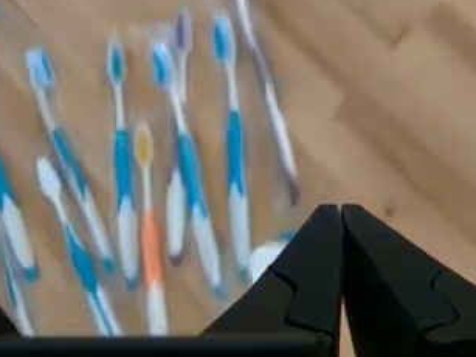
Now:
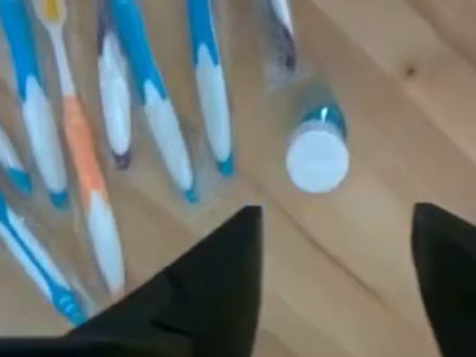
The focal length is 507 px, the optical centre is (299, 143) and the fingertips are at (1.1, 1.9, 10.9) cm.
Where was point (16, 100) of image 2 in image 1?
[114, 211]
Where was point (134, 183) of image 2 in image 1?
[182, 278]
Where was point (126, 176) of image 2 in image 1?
[177, 272]
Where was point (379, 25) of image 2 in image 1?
[363, 176]
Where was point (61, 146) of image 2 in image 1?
[138, 246]
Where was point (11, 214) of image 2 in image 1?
[99, 290]
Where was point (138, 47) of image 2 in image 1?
[191, 181]
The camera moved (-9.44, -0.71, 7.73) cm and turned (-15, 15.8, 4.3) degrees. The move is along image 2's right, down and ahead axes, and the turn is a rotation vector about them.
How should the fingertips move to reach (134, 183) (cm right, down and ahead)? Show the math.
Same point in image 1: (182, 278)
Lens distortion: small
With the camera's turn undone = (182, 278) rotated by (15, -15.8, -4.3) degrees = (35, 163)
Parallax in x = 35 - 134 = -99 px
Pixels from centre = 35 - 299 = -264 px
Depth = (focal length * move right - pixels from centre * move ahead) / parallax = (507 * (-9.44) - (-264) * 7.73) / (-99) = (-4786.08 - (-2040.72)) / (-99) = -2745.36 / (-99) = 27.7 cm
Right of the camera = (x - centre x) * depth / focal length = (134 - 299) * 27.7 / 507 = -9.0 cm
Down from the camera = (y - centre y) * depth / focal length = (183 - 143) * 27.7 / 507 = 2.2 cm
Offset = (right, down, depth) - fingertips = (-9.0, 2.2, 27.7) - (1.1, 1.9, 10.9) = (-10.1, 0.3, 16.8) cm
Between the fingers? no
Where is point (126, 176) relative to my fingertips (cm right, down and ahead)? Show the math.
Same point in image 1: (177, 272)
Lens distortion: small
With the camera's turn undone = (177, 272) rotated by (15, -15.8, -4.3) degrees = (28, 157)
Parallax in x = 28 - 126 = -98 px
Pixels from centre = 28 - 299 = -271 px
Depth = (focal length * move right - pixels from centre * move ahead) / parallax = (507 * (-9.44) - (-271) * 7.73) / (-98) = (-4786.08 - (-2094.83)) / (-98) = -2691.25 / (-98) = 27.5 cm
Right of the camera = (x - centre x) * depth / focal length = (126 - 299) * 27.5 / 507 = -9.4 cm
Down from the camera = (y - centre y) * depth / focal length = (176 - 143) * 27.5 / 507 = 1.8 cm
Offset = (right, down, depth) - fingertips = (-9.4, 1.8, 27.5) - (1.1, 1.9, 10.9) = (-10.5, -0.1, 16.6) cm
Between the fingers? no
